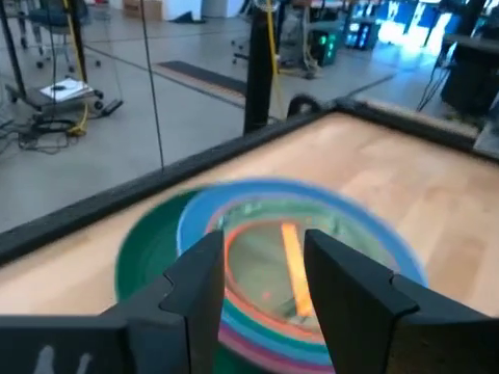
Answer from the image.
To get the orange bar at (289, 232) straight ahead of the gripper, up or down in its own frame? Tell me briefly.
The gripper should go down.
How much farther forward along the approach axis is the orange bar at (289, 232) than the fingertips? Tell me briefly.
Approximately 181mm.
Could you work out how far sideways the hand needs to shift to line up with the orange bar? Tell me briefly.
Just about 42mm right.
